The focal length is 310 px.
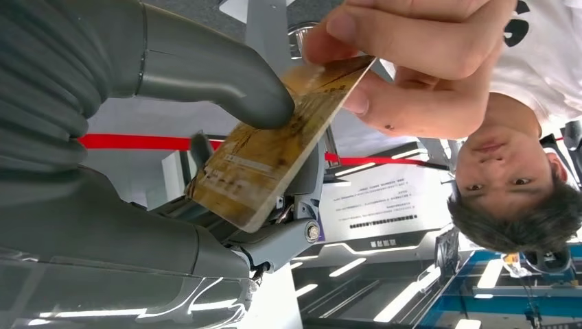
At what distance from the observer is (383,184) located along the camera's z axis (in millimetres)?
8790

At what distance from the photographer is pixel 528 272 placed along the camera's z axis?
1634 mm

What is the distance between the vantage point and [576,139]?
1613 millimetres

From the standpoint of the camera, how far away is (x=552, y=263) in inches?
63.19

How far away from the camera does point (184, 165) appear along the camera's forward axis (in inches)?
157.49

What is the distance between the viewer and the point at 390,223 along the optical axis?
8696 millimetres
